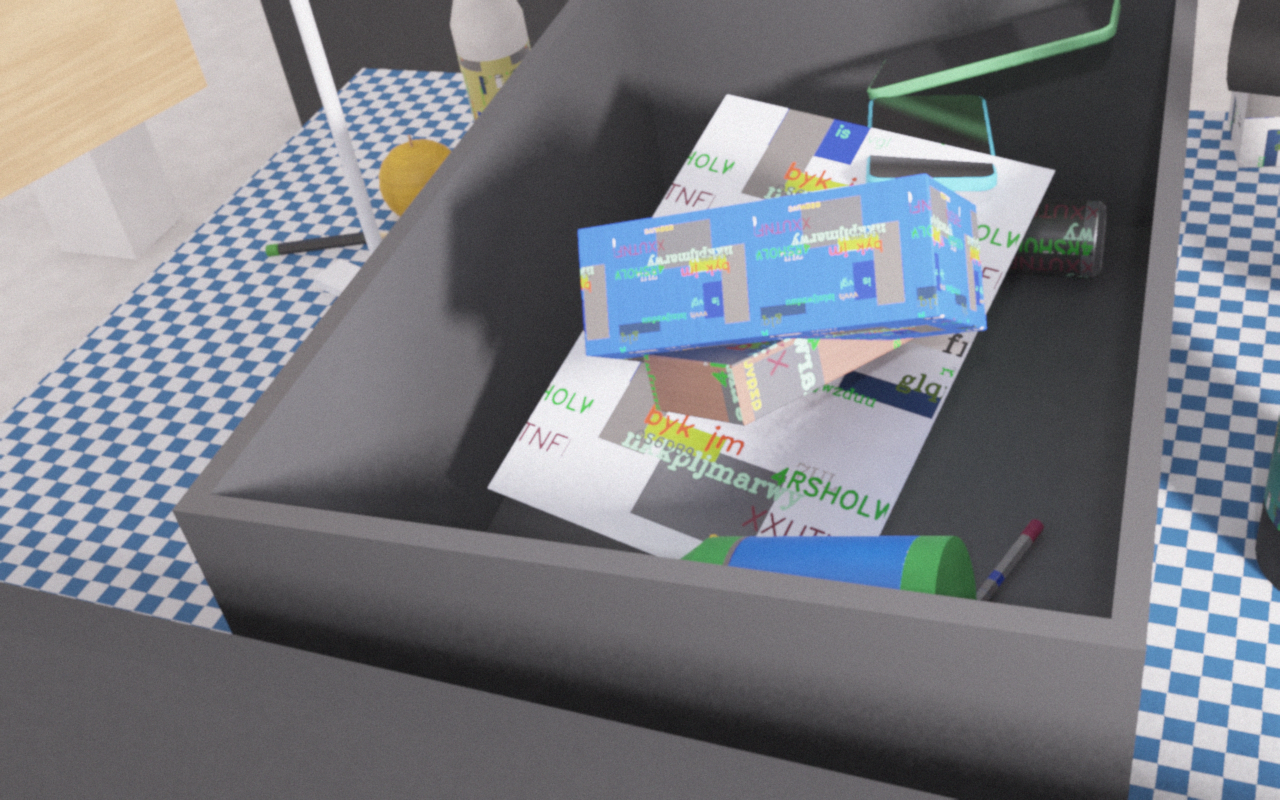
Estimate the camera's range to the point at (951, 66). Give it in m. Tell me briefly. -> The point at (951, 66) is at a depth of 0.919 metres.
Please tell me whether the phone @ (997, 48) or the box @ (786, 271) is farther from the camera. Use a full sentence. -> Ranking the phone @ (997, 48) and the box @ (786, 271) by depth, the farther comes out as the phone.
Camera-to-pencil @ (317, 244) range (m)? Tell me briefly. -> The depth of the pencil @ (317, 244) is 1.185 metres.
